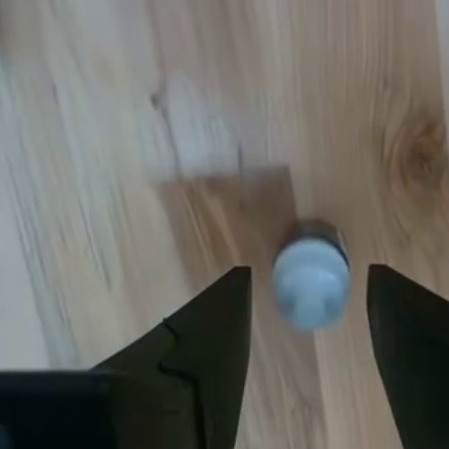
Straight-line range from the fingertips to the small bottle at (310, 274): 0.009 m.
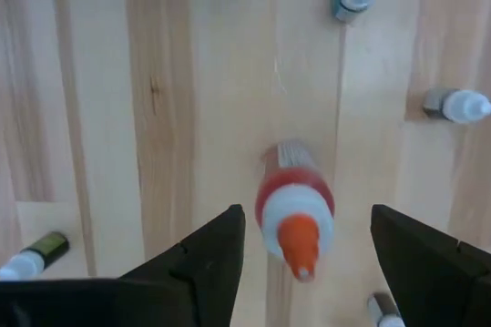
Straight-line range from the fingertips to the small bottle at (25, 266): 0.189 m.
